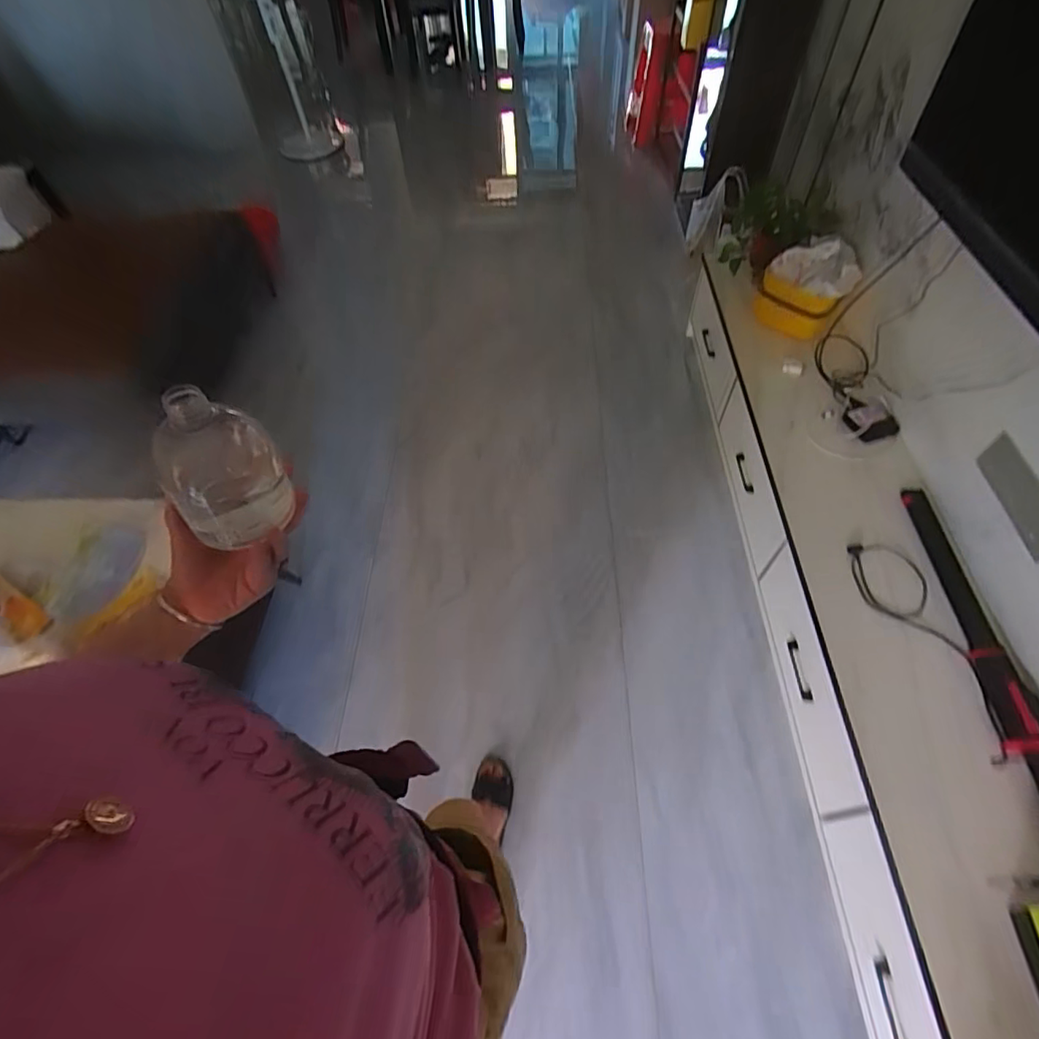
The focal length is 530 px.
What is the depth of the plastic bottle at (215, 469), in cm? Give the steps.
Endpoints: (223, 403), (223, 550)
Actual span ≈ 11.3 cm
Apparent span = 550 - 403 = 147 px
Distance = focal length × actual span / apparent span = 530 × 11.3 / 147 = 40.7 cm
